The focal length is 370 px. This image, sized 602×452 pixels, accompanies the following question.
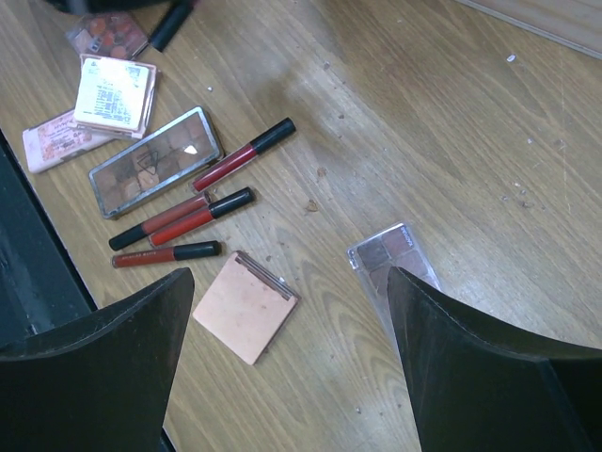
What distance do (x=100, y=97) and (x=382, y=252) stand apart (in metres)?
0.285

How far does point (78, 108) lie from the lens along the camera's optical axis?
0.330m

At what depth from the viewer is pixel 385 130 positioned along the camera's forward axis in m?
0.292

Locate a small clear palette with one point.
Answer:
(390, 252)

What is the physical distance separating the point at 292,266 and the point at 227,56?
0.648 ft

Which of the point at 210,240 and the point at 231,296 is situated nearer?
the point at 231,296

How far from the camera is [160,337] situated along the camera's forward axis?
115 millimetres

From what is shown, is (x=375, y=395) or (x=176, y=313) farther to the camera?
(x=375, y=395)

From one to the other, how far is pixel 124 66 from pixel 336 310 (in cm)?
28.8

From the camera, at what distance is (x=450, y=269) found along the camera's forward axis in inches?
10.72

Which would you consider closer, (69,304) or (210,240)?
(210,240)

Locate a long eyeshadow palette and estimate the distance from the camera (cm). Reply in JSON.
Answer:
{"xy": [155, 163], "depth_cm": 32.9}

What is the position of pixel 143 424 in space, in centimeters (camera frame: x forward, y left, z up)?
(10.3, 4.5, -5.5)

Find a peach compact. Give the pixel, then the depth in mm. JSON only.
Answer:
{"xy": [245, 319], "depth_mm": 296}

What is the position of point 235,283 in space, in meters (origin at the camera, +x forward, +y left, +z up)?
(0.300, 0.055, -0.045)

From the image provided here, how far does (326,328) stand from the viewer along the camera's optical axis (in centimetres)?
29.1

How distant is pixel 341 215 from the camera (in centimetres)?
29.5

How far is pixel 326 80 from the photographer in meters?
0.307

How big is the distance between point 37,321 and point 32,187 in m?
0.139

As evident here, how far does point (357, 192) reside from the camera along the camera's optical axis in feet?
0.963
